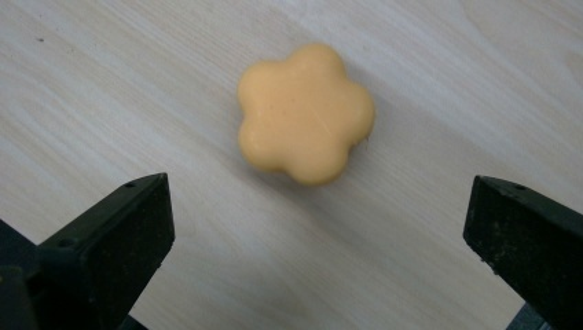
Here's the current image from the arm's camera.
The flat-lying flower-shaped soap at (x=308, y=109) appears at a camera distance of 12.7cm.
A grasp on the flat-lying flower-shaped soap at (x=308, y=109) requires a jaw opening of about 5.5cm.
